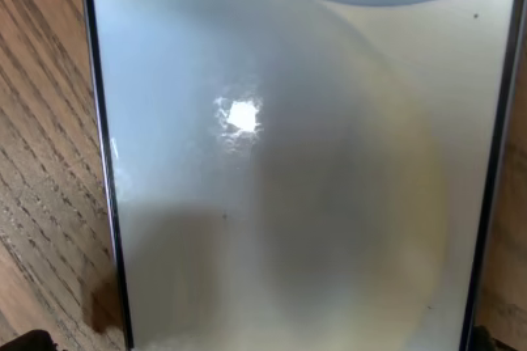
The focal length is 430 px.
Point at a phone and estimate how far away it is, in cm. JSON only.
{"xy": [304, 85], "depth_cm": 7.3}
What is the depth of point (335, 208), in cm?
7.9
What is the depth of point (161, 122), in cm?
7.6
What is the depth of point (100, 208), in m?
0.098
